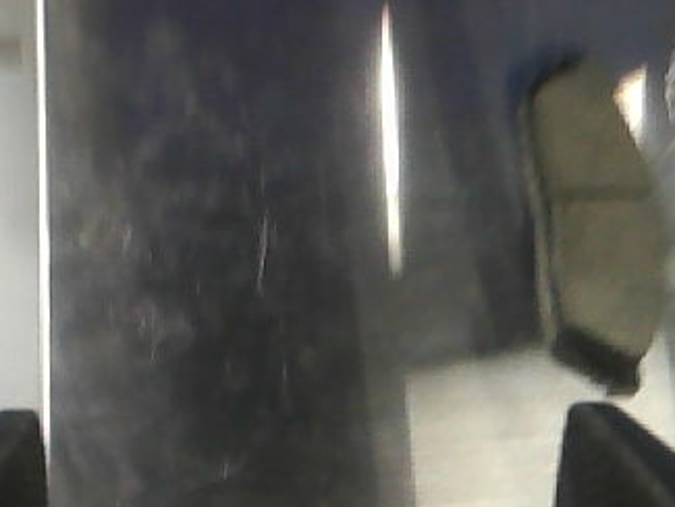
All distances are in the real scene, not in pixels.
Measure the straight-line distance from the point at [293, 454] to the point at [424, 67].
138 mm

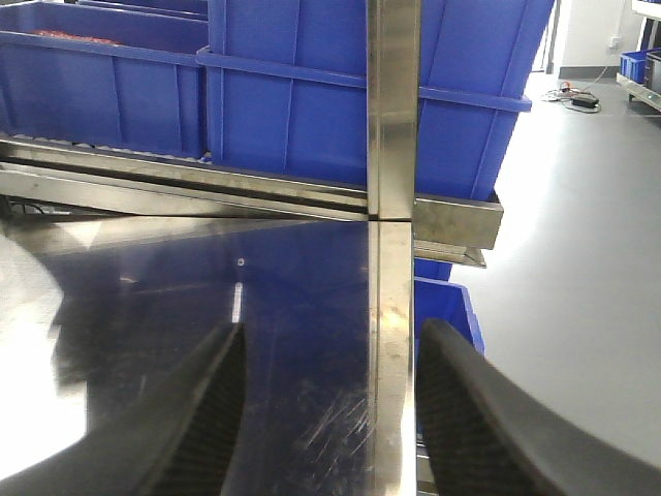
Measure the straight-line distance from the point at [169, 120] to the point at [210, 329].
433 mm

